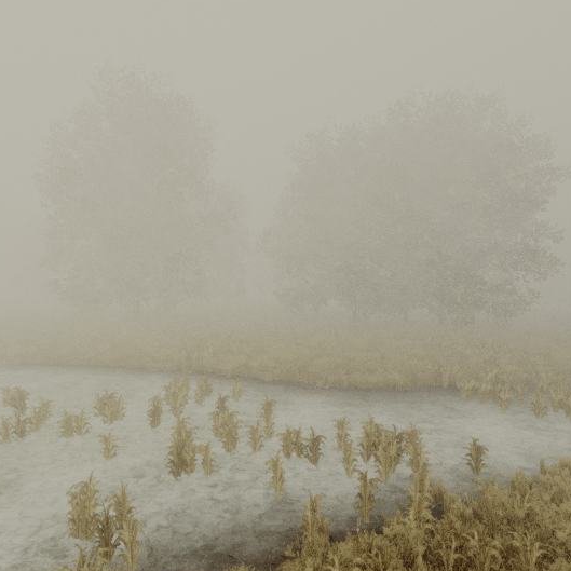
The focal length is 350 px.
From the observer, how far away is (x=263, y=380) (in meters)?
13.1

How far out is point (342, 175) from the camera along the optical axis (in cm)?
2822

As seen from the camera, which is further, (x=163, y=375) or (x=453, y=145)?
(x=453, y=145)

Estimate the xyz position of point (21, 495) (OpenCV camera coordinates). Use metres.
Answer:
(-4.84, 3.84, 5.99)

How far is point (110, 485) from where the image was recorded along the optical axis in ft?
21.1

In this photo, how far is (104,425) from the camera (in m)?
8.99

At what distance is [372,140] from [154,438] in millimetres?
27138

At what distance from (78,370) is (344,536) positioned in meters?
12.5

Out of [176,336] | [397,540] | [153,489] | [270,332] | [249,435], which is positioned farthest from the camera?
[270,332]

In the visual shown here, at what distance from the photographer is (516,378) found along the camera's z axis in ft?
43.7

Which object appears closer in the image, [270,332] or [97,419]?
[97,419]

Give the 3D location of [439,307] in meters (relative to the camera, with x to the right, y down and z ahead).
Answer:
(10.75, 1.53, 25.03)

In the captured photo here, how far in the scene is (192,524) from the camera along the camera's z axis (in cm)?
540

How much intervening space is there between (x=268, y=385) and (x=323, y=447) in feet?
14.8

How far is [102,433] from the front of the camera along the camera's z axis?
8.58 m

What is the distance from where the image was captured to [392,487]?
21.9 ft

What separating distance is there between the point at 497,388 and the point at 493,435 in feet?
8.97

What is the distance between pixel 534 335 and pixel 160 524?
26133 mm

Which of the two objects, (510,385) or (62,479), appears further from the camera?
(510,385)

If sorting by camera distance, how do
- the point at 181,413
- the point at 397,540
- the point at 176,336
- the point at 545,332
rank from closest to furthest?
the point at 397,540 < the point at 181,413 < the point at 176,336 < the point at 545,332

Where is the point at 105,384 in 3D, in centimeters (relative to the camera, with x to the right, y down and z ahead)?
(-655, 360, 1209)

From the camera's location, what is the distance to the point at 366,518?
18.2ft
